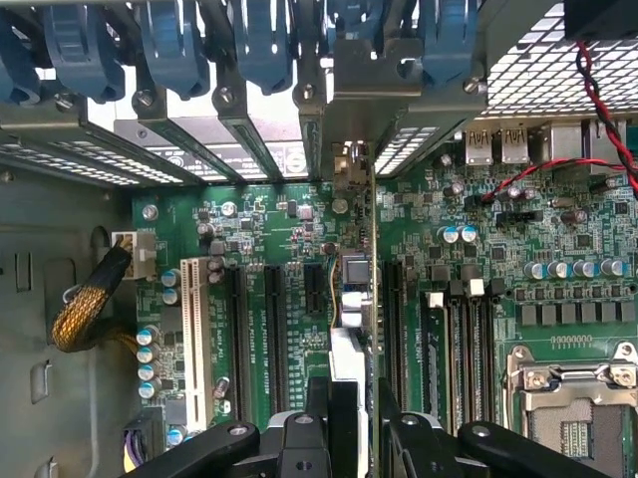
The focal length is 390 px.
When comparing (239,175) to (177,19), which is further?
(239,175)

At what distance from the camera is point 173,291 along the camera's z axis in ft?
0.66

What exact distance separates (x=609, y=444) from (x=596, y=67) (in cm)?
19.4

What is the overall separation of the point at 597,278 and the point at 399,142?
0.15 m

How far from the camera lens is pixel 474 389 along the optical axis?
0.675 ft

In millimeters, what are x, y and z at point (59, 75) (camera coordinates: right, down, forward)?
(-58, -38, 87)

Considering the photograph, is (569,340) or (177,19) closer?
(177,19)

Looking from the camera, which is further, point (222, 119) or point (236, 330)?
point (236, 330)

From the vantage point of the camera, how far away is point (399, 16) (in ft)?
0.29

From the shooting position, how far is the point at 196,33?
0.09 meters

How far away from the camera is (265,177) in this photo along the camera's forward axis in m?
0.20

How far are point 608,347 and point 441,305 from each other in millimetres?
101

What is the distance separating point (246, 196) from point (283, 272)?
0.147 ft

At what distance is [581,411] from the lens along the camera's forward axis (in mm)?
205

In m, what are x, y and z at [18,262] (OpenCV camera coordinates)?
(-0.108, 0.007, 0.140)

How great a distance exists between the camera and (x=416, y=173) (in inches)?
8.19

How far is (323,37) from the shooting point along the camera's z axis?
3.68 inches

